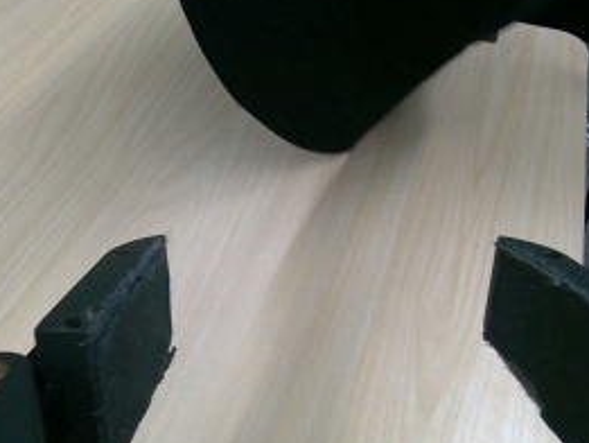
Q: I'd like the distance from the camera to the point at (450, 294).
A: Approximately 27.0 centimetres.
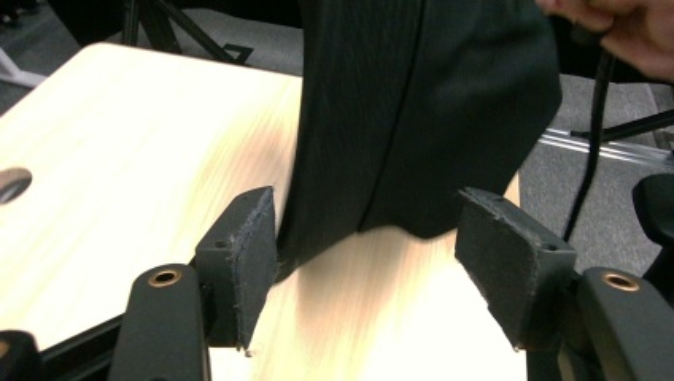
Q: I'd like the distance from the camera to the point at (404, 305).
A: Approximately 29.2 centimetres.
